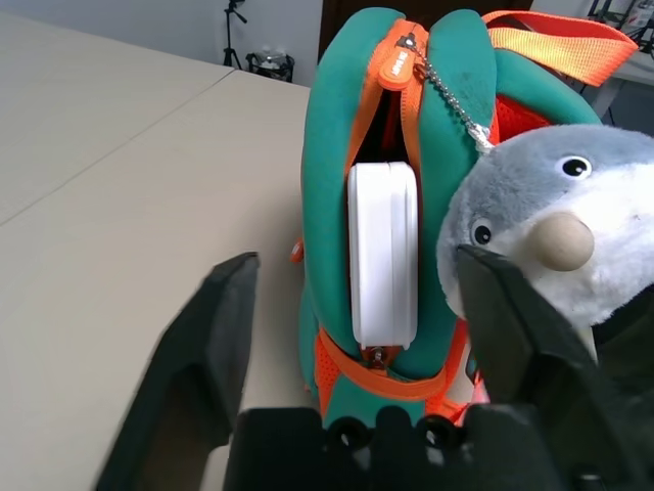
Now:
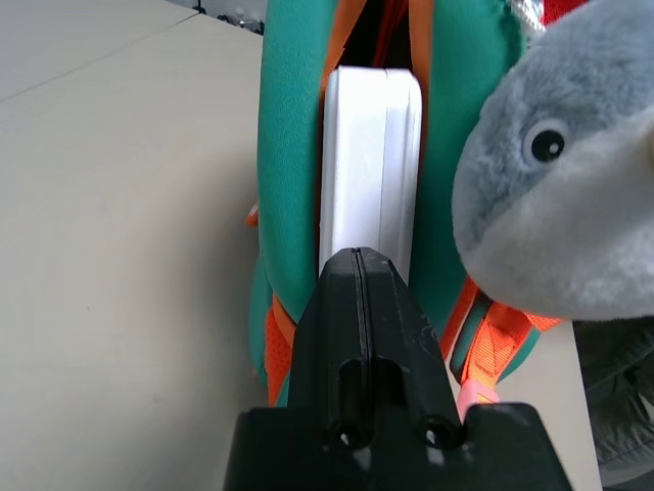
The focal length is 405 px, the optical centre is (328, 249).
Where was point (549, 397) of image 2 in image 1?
hidden
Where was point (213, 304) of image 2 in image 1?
[268, 331]
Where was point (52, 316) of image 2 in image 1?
[144, 348]
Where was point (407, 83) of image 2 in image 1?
[404, 174]
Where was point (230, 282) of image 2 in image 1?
[280, 312]
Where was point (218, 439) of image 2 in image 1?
hidden
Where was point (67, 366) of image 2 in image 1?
hidden
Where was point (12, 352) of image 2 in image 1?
[119, 377]
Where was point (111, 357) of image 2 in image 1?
hidden
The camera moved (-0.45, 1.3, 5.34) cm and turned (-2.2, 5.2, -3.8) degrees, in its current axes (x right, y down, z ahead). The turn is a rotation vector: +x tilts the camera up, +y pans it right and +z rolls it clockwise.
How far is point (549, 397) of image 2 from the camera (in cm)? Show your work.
Same point in image 1: hidden, so can't triangulate
Estimated depth ≈ 29.4 cm
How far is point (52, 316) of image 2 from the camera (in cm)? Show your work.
Same point in image 1: (144, 348)
Lens distortion: small
Without the rotation = (144, 348) rotated by (2.2, -5.2, 3.8) degrees = (93, 322)
Shift in x = 93 - 52 = 41 px
Pixels from centre = 93 - 328 = -235 px
Depth = (focal length × move right - pixels from centre × move ahead) / shift = (405 × (-0.45) - (-235) × 5.34) / 41 = (-182.25 - (-1254.9)) / 41 = 1072.65 / 41 = 26.2 cm
